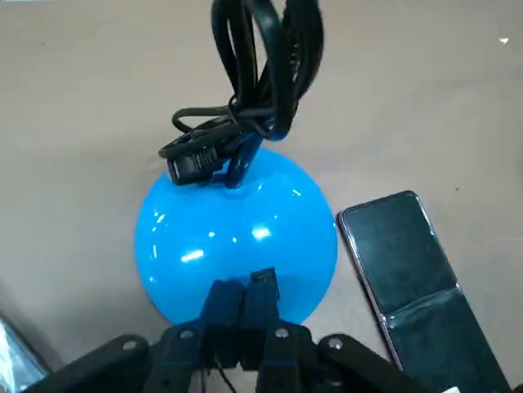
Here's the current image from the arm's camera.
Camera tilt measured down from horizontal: 68°
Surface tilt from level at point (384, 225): 1°
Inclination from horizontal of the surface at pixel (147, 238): 5°
